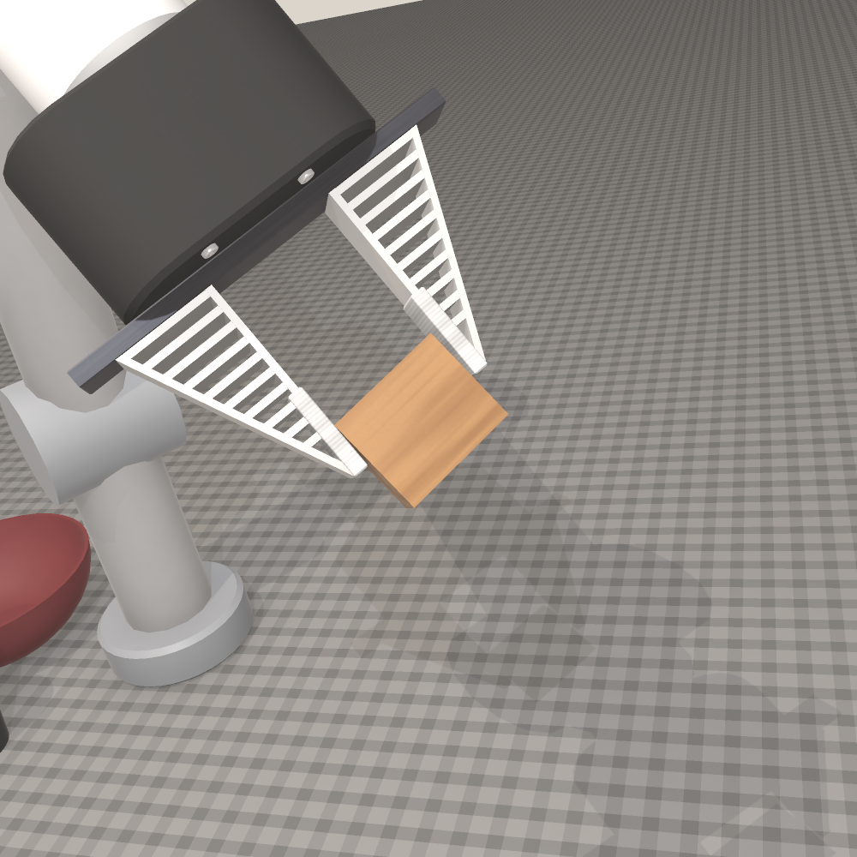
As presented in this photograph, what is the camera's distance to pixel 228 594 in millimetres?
779

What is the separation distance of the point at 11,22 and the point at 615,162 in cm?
154.4

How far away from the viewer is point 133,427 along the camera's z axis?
68.0 cm

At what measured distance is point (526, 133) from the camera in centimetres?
202.5

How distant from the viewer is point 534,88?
2.39 m

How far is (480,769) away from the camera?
0.62 meters

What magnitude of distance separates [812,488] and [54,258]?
582 mm

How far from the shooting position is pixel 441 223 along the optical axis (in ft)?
0.98

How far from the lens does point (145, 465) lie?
0.71 meters

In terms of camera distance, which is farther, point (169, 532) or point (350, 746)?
point (169, 532)

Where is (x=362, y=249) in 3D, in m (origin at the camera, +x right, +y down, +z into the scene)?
(-0.020, -0.054, 0.306)

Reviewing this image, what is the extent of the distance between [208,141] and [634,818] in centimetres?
45.4

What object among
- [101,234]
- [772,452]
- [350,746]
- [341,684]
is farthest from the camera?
[772,452]

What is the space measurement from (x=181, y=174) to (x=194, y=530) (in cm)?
70.8

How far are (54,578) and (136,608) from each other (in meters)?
0.18

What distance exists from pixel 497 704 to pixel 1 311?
40.1cm

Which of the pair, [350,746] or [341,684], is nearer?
[350,746]

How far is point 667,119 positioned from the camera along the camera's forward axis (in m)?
1.90

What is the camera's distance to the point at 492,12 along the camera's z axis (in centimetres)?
377.3

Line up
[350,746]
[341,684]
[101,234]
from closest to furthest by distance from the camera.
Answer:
[101,234] → [350,746] → [341,684]

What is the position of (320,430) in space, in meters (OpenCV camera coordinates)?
(-0.030, 0.001, 0.288)

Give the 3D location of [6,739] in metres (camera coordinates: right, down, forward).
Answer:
(-0.304, 0.224, 0.734)

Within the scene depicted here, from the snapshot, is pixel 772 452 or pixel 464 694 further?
pixel 772 452
